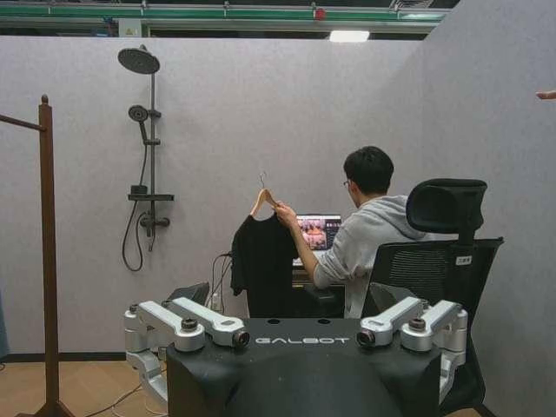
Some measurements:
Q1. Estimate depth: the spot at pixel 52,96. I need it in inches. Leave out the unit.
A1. 89

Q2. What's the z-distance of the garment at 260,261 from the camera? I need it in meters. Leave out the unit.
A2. 1.36

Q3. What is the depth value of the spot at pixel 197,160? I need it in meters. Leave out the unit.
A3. 2.31

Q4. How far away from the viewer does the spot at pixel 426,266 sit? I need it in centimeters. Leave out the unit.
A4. 105

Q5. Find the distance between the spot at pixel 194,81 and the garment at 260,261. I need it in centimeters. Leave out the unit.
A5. 151

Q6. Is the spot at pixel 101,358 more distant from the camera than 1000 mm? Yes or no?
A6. Yes

